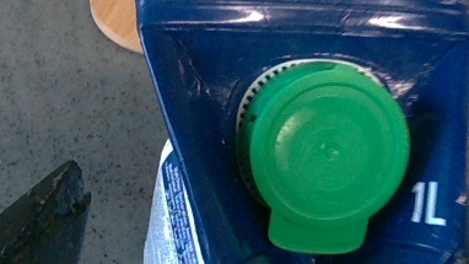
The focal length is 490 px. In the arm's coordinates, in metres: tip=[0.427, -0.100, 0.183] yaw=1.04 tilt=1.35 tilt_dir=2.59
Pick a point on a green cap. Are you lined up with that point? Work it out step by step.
Green cap: pixel (324, 150)
Going straight down, the gripper lands at: (280, 168)
Gap right in the image ≈ 0.003 m
Gap up in the image ≈ -0.010 m (measured parallel to the ground, though from here the point appears above the landing spot)
Image right, in the arm's axes = (cos(yaw), sin(yaw)) = (cos(1.04), sin(1.04)) = (0.506, 0.862)
Image up, in the arm's axes = (-sin(yaw), cos(yaw)) = (-0.862, 0.506)
Move = gap right × image right + gap up × image up = 0.003 × (0.506, 0.862) + (-0.010) × (-0.862, 0.506) = (0.010, -0.002) m
Goal = tip + move = (0.427, -0.100) + (0.010, -0.002) = (0.437, -0.102) m
Distance to move = √(0.010² + (-0.002)²) = 0.010 m
Lined up (within 0.02 m)? 0.010 < 0.02, so yes
